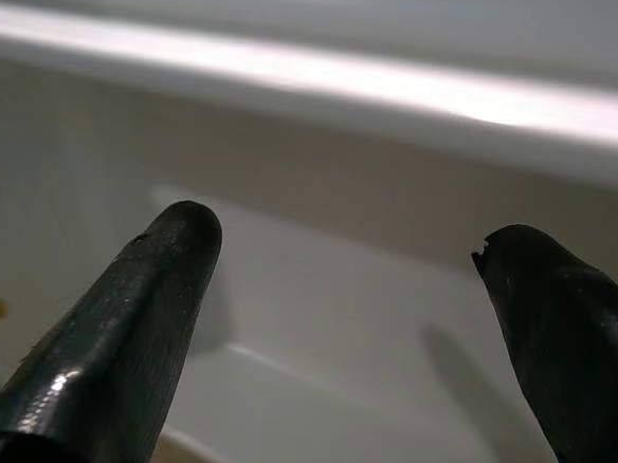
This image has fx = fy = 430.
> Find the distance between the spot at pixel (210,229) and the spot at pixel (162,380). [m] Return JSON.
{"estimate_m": 0.034}
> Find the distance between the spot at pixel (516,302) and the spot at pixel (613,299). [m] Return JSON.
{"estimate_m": 0.020}
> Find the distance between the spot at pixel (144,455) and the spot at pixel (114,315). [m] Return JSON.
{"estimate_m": 0.025}
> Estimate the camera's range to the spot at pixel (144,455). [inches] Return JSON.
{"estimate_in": 2.7}
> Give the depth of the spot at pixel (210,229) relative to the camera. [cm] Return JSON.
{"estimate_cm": 9.2}
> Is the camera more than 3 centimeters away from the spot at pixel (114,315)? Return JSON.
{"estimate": true}
